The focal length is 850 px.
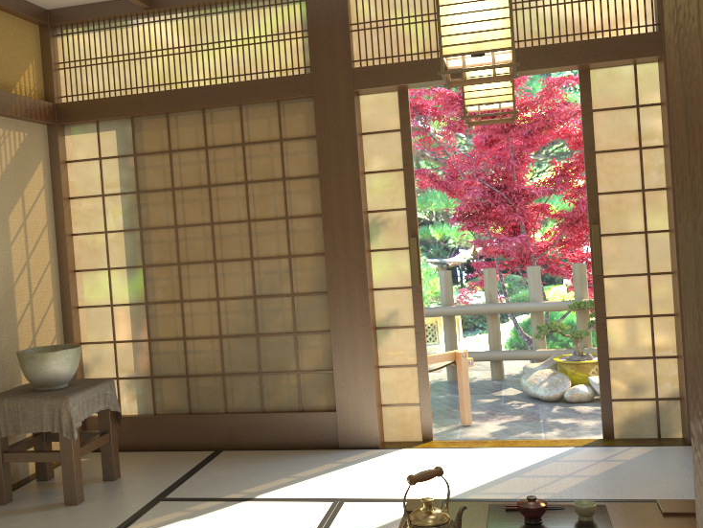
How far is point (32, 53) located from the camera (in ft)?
18.0

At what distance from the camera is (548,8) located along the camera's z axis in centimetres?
508

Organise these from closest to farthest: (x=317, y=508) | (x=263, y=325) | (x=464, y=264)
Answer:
(x=317, y=508) < (x=263, y=325) < (x=464, y=264)

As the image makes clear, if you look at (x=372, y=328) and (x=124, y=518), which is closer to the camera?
(x=124, y=518)

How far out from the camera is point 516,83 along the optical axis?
726 cm

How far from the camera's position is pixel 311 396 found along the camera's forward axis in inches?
216

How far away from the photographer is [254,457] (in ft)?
17.3

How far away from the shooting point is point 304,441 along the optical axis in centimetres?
546

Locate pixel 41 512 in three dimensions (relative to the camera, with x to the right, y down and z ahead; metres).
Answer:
(-1.63, 1.31, 4.42)

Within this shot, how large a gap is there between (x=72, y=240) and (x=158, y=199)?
69cm

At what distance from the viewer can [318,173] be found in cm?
540

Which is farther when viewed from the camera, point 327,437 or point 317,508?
point 327,437

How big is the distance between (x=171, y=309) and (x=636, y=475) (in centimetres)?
301

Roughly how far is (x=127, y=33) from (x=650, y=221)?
354cm

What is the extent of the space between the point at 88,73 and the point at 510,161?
4.01m

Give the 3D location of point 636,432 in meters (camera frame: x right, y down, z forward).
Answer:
(1.71, 1.01, 5.23)

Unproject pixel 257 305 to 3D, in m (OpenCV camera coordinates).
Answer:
(-0.62, 0.27, 5.52)

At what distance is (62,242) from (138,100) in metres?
1.10

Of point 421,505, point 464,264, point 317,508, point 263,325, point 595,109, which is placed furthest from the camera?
point 464,264

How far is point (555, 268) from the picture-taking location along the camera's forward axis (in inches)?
338

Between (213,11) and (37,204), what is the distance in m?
1.71

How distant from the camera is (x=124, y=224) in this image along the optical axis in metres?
5.66

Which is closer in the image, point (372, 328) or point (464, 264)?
point (372, 328)
